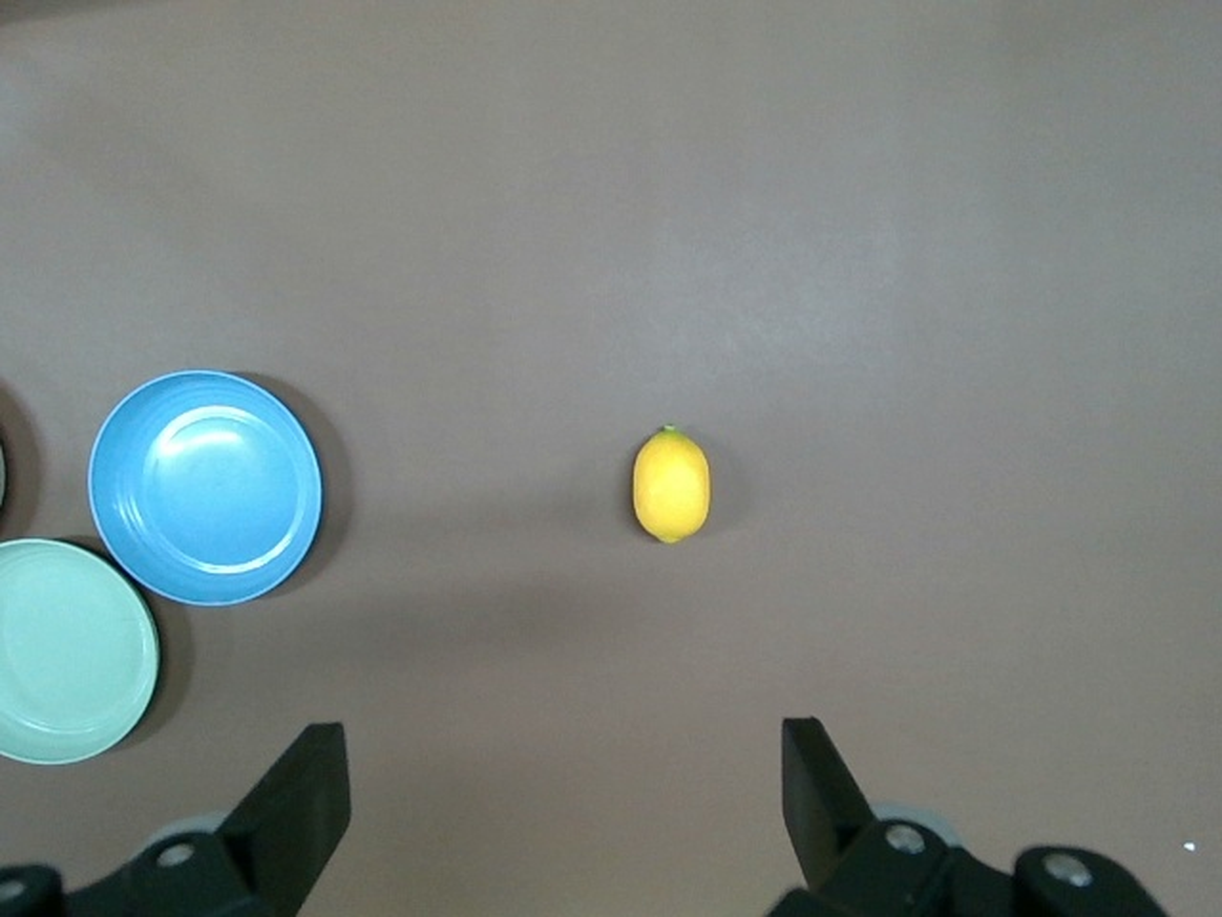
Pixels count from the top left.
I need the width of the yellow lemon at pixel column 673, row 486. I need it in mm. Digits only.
61
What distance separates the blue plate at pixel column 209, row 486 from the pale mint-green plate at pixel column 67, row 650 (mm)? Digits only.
202
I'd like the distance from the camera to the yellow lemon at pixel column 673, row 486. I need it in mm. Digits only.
567
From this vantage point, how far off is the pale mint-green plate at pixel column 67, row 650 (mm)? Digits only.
652
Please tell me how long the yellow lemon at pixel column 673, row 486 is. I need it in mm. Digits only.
93
